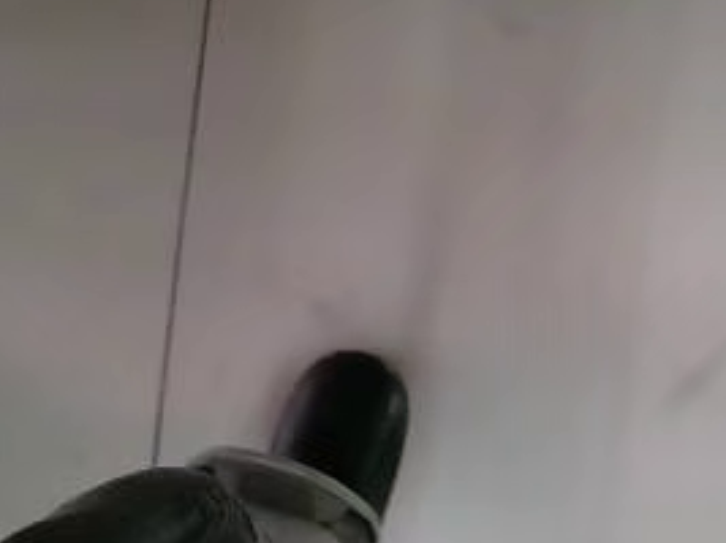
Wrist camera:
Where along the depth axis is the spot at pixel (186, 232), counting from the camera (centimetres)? 61.8 cm
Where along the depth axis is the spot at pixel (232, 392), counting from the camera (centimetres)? 61.6 cm
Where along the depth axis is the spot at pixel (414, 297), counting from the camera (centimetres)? 61.2 cm
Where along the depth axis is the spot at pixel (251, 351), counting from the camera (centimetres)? 61.6 cm
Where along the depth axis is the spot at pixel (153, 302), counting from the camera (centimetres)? 61.9 cm
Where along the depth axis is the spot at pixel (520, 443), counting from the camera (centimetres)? 60.9 cm
